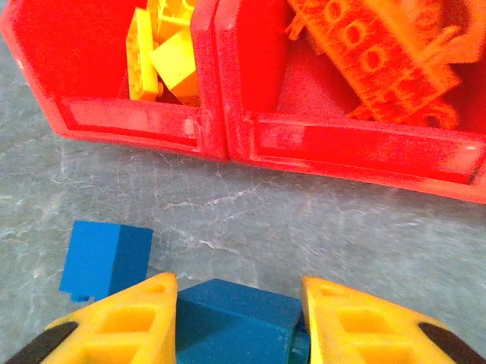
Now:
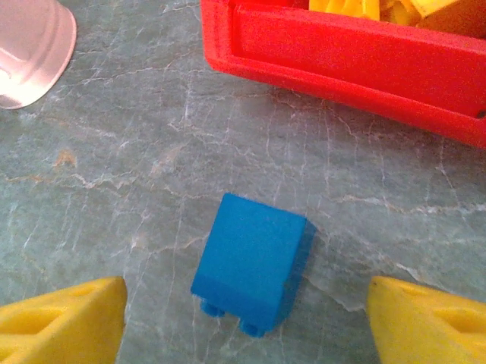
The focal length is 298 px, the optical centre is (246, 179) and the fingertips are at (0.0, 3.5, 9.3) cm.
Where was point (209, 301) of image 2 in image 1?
[72, 292]
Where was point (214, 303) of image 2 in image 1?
[74, 292]
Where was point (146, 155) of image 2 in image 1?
[38, 207]
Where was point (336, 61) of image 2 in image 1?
[136, 125]
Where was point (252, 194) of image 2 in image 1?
[112, 217]
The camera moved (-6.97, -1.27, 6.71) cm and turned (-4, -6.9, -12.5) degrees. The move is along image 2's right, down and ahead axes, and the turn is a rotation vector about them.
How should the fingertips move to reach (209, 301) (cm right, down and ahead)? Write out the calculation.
Same point in image 1: (72, 292)
Lens distortion: small
Corrected for the turn = (72, 292) rotated by (4, 6.9, 12.5) degrees = (104, 230)
Shift in x = 104 - 209 = -105 px
Pixels from centre = 104 - 246 = -142 px
Depth = (focal length * move right - pixels from centre * move ahead) / shift = (298 * (-6.97) - (-142) * 6.71) / (-105) = (-2077.06 - (-952.82)) / (-105) = -1124.24 / (-105) = 10.7 cm
Right of the camera = (x - centre x) * depth / focal length = (209 - 246) * 10.7 / 298 = -1.3 cm
Down from the camera = (y - centre y) * depth / focal length = (301 - 179) * 10.7 / 298 = 4.4 cm
From the fingertips = (right, down, depth) - fingertips = (-1.3, 4.4, 10.7) - (0.0, 3.5, 9.3) = (-1.3, 0.9, 1.4) cm
Between the fingers? maybe
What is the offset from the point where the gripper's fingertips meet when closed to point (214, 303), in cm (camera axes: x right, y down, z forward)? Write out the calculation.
Same point in image 1: (74, 292)
Lens distortion: small
Corrected for the turn = (74, 292) rotated by (4, 6.9, 12.5) degrees = (105, 230)
Shift in x = 105 - 214 = -109 px
Pixels from centre = 105 - 246 = -141 px
Depth = (focal length * move right - pixels from centre * move ahead) / shift = (298 * (-6.97) - (-141) * 6.71) / (-109) = (-2077.06 - (-946.11)) / (-109) = -1130.95 / (-109) = 10.4 cm
Right of the camera = (x - centre x) * depth / focal length = (214 - 246) * 10.4 / 298 = -1.1 cm
Down from the camera = (y - centre y) * depth / focal length = (303 - 179) * 10.4 / 298 = 4.3 cm
From the fingertips = (right, down, depth) - fingertips = (-1.1, 4.3, 10.4) - (0.0, 3.5, 9.3) = (-1.1, 0.8, 1.1) cm
Between the fingers? maybe
